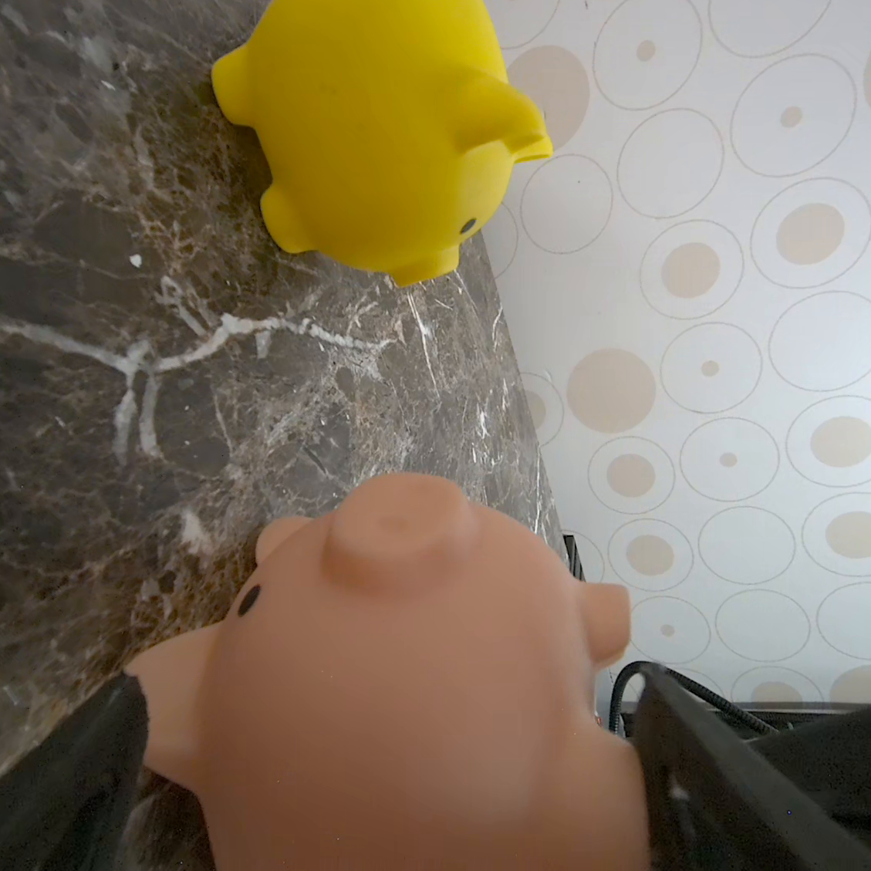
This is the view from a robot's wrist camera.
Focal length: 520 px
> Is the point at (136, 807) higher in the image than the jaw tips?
No.
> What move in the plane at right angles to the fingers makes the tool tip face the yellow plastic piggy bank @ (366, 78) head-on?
The offset is 0.7 cm to the left and 10.2 cm up.
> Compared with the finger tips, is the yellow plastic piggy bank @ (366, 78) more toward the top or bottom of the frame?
The yellow plastic piggy bank @ (366, 78) is nearer the top of the frame than the finger tips.
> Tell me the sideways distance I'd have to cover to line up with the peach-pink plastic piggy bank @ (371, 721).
Something like 0.3 cm to the left.
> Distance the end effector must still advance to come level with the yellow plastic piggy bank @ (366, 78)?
14.3 cm in the pointing direction.
